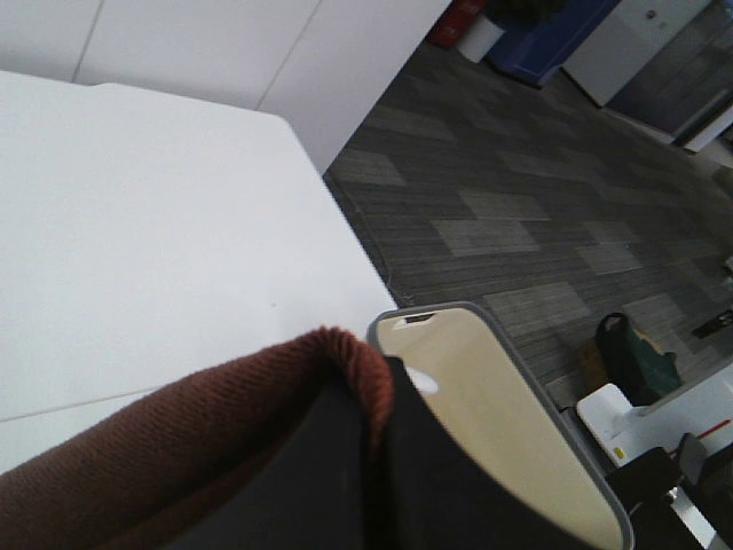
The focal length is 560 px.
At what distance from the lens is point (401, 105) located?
387.5 centimetres

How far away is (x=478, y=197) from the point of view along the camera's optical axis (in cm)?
356.0

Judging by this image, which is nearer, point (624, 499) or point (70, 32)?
point (70, 32)

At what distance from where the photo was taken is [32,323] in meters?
0.66

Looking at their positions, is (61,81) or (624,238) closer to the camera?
(61,81)

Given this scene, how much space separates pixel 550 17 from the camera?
550.4cm

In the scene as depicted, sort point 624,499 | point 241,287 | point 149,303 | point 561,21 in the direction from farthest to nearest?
point 561,21 → point 624,499 → point 241,287 → point 149,303

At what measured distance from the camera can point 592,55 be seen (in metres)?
7.02

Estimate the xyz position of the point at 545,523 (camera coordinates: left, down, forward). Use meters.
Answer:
(-0.020, 0.031, 0.064)

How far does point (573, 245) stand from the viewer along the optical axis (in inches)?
153.28

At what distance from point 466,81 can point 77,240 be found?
4.76 m

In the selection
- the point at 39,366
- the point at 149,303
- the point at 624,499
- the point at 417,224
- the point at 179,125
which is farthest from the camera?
the point at 417,224

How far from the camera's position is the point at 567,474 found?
0.74 metres

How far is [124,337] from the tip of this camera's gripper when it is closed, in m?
0.67

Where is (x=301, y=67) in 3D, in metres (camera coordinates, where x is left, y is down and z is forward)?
(0.143, -0.416, 1.292)

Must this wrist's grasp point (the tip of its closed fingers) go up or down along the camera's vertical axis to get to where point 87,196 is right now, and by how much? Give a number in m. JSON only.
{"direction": "up", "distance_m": 0.109}

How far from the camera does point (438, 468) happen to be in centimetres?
7.7

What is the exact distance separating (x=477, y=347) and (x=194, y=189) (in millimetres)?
537

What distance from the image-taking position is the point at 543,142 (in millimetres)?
5134

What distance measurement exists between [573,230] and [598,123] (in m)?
3.25

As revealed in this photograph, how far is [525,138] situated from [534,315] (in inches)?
96.94

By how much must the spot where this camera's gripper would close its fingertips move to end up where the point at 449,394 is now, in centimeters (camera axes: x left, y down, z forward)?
(-13.0, 18.9, 74.2)

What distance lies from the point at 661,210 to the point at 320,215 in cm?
549.0

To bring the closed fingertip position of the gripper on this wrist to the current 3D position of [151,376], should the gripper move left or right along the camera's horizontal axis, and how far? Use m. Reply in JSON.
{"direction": "left", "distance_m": 0.261}

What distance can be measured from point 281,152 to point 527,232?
270.9 cm

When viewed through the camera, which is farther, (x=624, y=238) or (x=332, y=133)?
(x=624, y=238)

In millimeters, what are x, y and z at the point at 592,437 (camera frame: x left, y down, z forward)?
(-856, 703, 2139)
